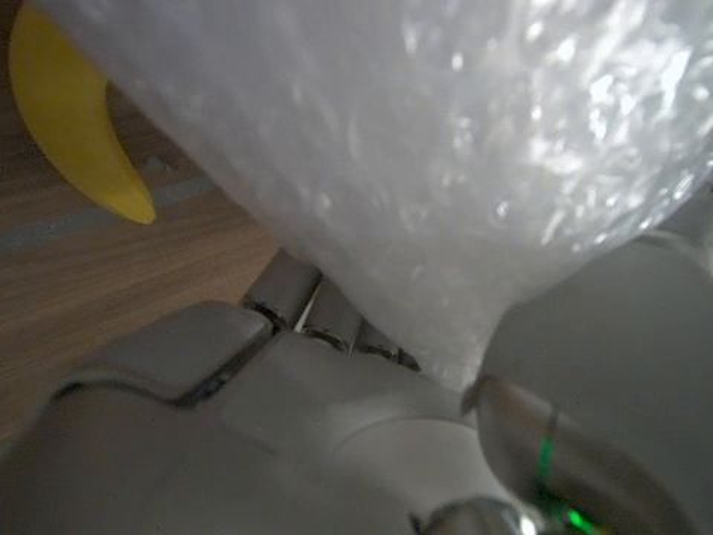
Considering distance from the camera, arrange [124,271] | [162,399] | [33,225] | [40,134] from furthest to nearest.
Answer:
[124,271]
[33,225]
[40,134]
[162,399]

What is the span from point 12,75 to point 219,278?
257 millimetres

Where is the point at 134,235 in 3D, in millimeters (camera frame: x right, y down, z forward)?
(-195, -25, 323)

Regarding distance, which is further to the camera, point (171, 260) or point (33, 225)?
point (171, 260)

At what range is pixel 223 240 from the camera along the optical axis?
39.1cm

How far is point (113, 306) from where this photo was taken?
0.369m

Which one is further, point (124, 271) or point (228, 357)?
point (124, 271)

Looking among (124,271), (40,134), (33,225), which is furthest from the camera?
(124,271)

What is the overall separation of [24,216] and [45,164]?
0.043m

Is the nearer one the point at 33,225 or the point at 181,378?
the point at 181,378

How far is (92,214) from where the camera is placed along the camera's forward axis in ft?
0.947

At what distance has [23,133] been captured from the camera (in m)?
0.230

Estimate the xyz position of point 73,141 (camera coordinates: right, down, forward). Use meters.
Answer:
(-0.163, -0.067, 0.218)

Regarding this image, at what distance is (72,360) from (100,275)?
0.123 meters

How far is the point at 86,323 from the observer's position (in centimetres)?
36.4

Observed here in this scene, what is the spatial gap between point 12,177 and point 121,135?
0.214ft

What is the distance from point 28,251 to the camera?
0.282 m

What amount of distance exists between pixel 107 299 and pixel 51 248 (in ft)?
0.262

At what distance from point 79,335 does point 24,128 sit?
21.5 cm

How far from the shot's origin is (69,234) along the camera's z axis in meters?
0.290

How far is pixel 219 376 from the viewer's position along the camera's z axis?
6.6 cm

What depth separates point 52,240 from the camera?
28.7 cm

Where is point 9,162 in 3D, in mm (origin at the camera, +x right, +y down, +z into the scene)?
(-212, -59, 237)
